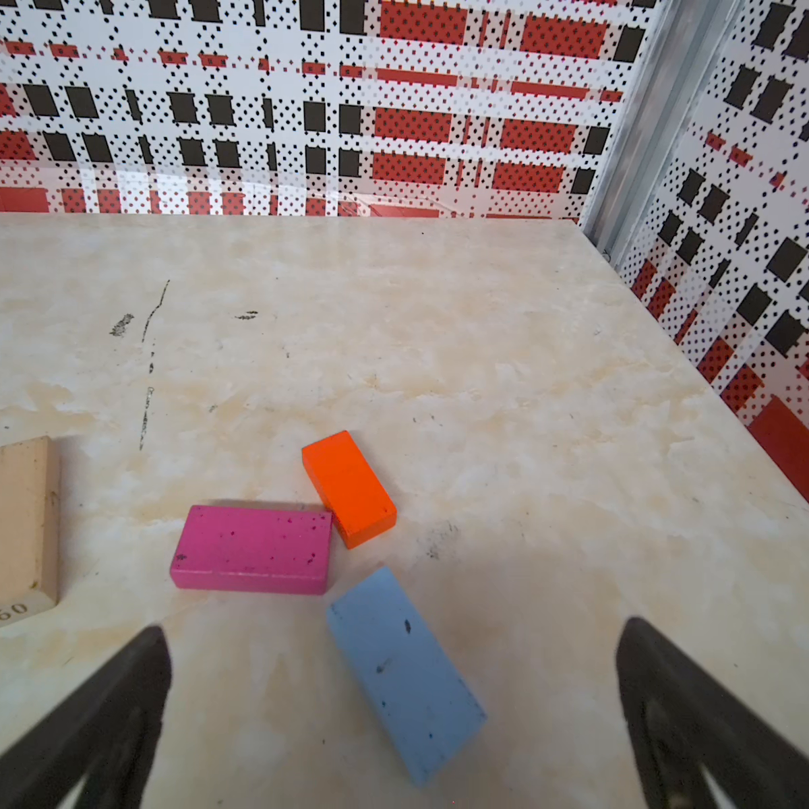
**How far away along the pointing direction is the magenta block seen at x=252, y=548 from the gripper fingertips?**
3.0in from the fingertips.

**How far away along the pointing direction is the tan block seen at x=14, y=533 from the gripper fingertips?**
2.9in from the fingertips.

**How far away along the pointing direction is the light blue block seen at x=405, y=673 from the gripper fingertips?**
1.5in from the fingertips.

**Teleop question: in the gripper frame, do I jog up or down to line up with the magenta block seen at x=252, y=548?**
Go down.

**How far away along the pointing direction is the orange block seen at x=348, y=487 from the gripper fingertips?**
4.2in from the fingertips.

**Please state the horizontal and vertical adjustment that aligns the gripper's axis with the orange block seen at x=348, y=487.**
It's 0.7in left and 1.6in down in the gripper's frame.

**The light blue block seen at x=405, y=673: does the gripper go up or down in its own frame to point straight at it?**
It's down in the gripper's frame.

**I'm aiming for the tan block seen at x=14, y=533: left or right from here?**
Hmm, left.

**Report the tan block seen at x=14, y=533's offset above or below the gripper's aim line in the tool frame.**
The TCP, moving up or down in the end effector's frame to center on the tan block seen at x=14, y=533, needs to go 1.5in down.

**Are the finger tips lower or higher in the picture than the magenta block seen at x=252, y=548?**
In the picture, the finger tips appear lower than the magenta block seen at x=252, y=548.

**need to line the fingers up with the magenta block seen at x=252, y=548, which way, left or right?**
left

